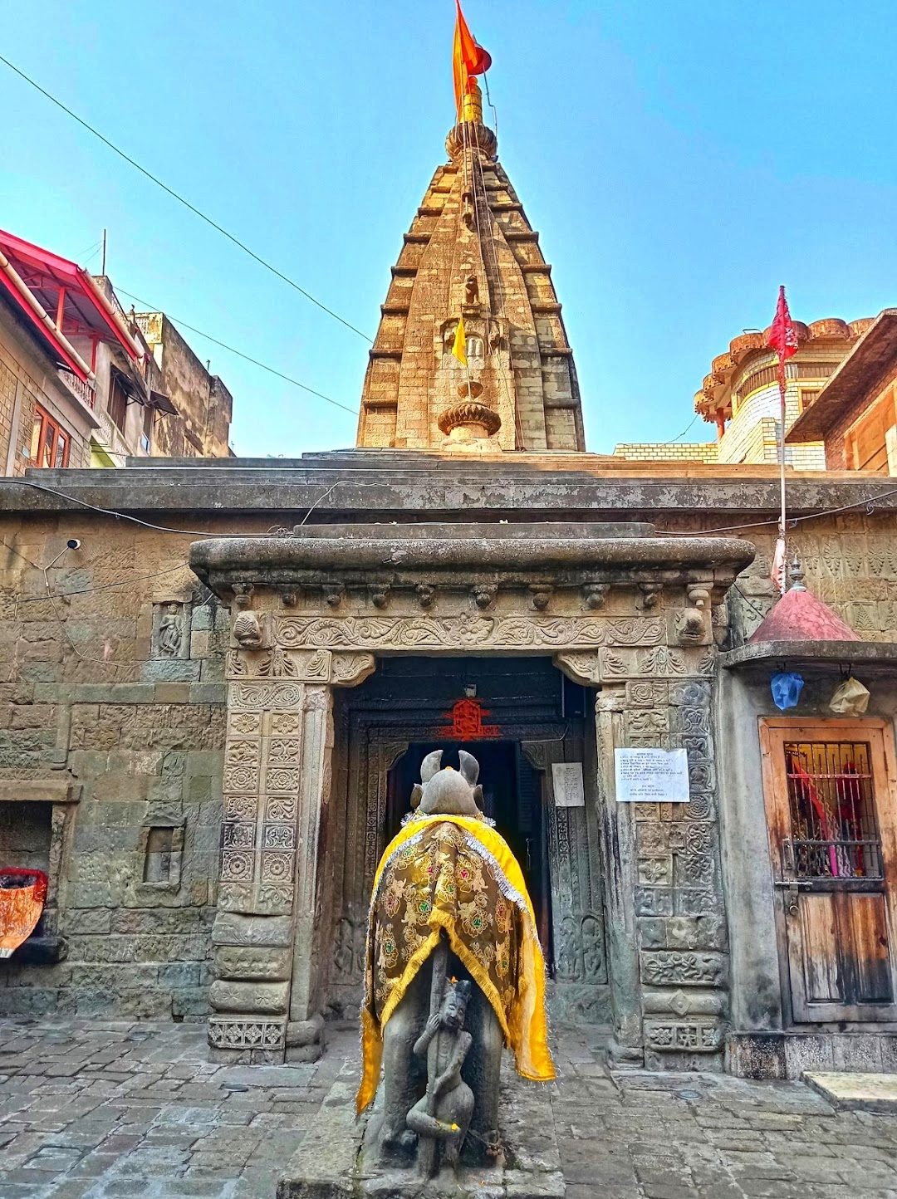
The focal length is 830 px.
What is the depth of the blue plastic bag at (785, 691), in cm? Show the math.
Opposite edges: (783, 671), (783, 710)
Real span ≈ 28.2 cm
Span in pixels = 710 − 671 = 39 px
Distance from the camera = focal length × real span ÷ span in pixels = 830 × 28.2 ÷ 39 = 600.2 cm
